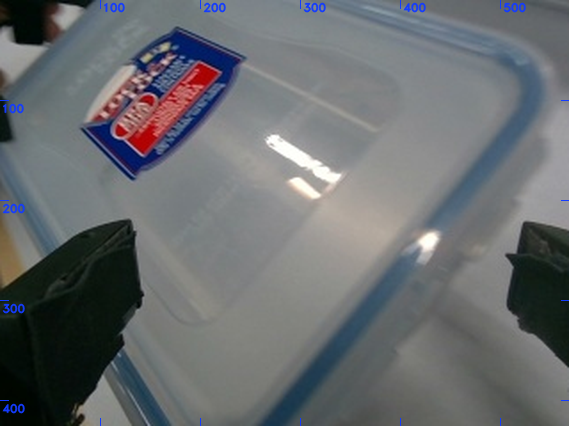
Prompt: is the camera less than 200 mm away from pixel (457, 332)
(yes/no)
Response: Yes

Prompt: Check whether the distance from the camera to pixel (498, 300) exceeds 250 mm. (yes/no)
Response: No

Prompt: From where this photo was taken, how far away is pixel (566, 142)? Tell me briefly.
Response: Close to 142 mm.

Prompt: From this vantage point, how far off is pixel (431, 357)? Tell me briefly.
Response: Estimated at 130 mm.

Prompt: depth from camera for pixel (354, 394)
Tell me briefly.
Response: 134 mm, roughly.

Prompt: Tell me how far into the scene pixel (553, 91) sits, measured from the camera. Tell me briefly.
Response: Close to 149 mm.

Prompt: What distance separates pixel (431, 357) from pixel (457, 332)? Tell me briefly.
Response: Best guess: 12 mm.

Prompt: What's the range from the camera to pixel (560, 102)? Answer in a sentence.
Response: The camera is 148 mm from pixel (560, 102).

